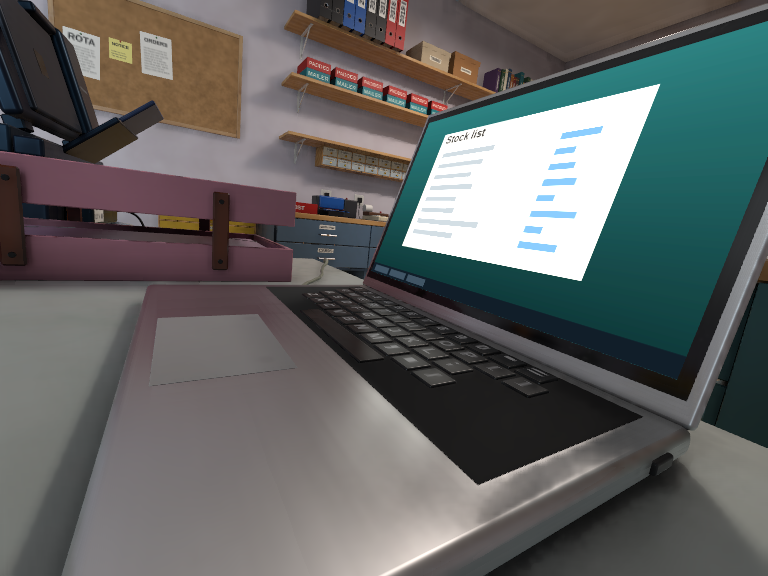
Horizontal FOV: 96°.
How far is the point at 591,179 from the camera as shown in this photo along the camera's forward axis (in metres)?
0.232

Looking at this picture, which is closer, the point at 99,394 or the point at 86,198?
the point at 99,394

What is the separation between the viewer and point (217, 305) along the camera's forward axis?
0.895ft

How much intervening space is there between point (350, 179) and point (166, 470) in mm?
2783

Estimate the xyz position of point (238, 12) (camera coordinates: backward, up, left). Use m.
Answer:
(-2.136, 1.687, 0.891)

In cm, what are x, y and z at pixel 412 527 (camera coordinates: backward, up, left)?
(-9.1, -6.2, -0.7)

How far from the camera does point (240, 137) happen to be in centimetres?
228.3

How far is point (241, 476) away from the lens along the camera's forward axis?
4.01 inches

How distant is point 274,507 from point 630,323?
0.192 meters

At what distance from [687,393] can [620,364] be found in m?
0.030

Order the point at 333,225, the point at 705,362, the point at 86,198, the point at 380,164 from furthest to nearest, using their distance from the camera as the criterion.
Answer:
the point at 380,164 > the point at 333,225 > the point at 86,198 > the point at 705,362

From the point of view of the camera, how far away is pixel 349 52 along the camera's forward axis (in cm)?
249.6

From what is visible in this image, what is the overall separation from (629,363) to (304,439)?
169 millimetres

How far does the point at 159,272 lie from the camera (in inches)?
15.70

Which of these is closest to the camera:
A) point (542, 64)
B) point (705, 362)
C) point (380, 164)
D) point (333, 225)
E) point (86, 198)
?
point (705, 362)

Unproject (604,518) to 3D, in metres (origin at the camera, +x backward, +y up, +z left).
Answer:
(-0.122, -0.080, -0.077)

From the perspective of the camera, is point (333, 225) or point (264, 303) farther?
point (333, 225)

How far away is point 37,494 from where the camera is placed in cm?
10.7

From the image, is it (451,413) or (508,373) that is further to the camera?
(508,373)

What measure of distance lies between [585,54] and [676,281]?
4423 mm

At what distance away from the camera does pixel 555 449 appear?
13.1cm

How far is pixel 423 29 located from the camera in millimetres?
2772

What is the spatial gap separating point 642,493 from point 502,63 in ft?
12.841
